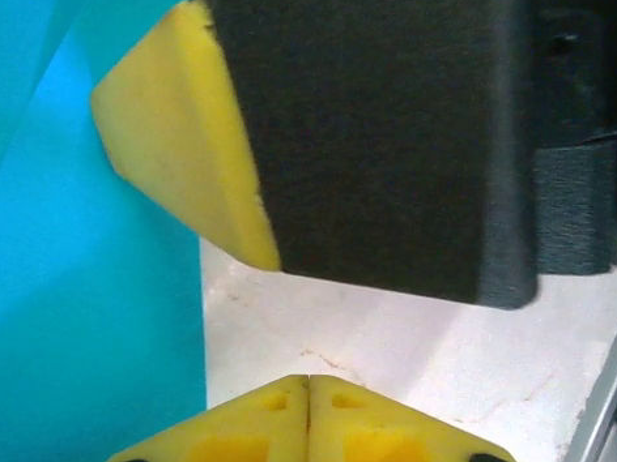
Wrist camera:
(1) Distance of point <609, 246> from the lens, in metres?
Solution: 0.067 m
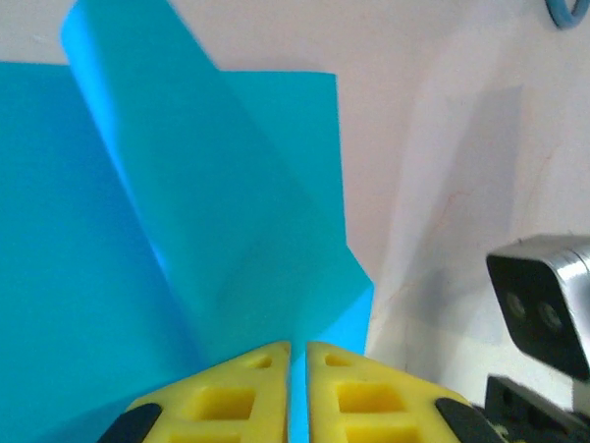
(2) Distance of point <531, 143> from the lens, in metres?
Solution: 0.256 m
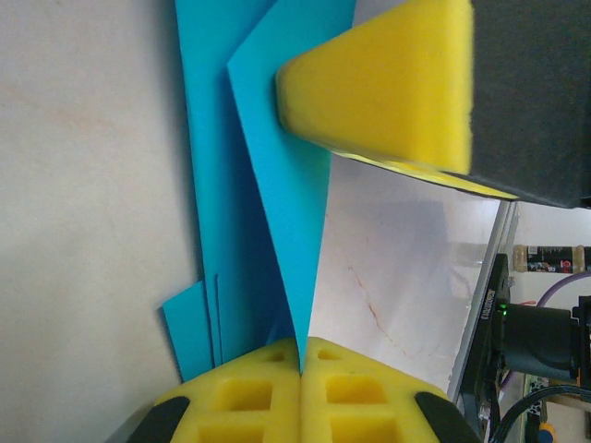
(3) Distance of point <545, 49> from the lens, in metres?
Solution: 0.067 m
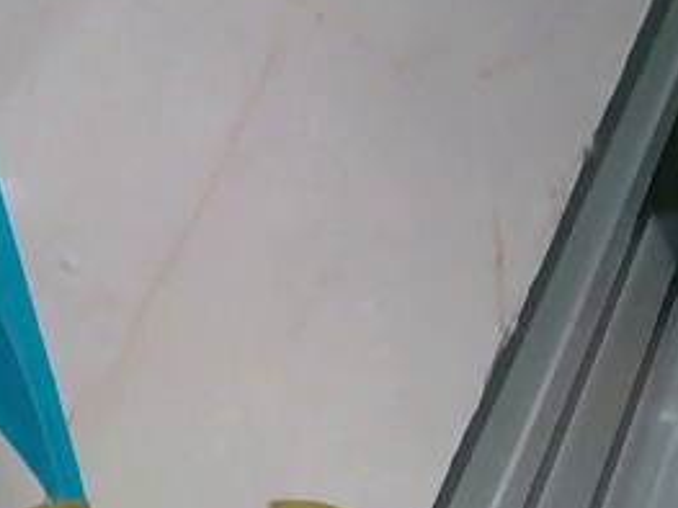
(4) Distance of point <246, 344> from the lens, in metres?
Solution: 0.165 m
